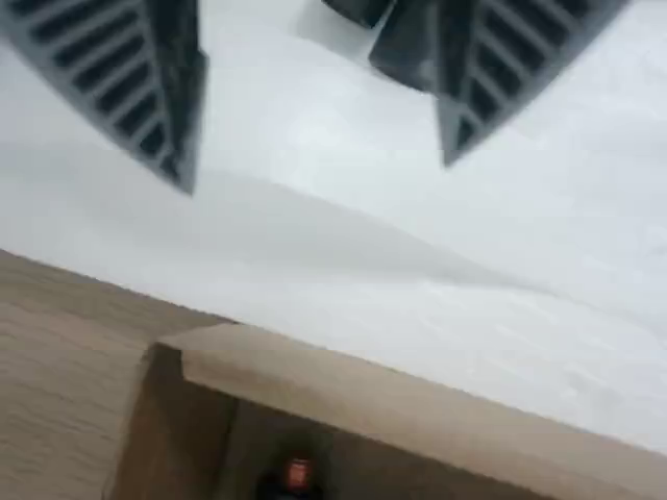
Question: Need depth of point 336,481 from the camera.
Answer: 0.226 m.

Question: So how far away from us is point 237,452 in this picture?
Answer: 0.234 m.

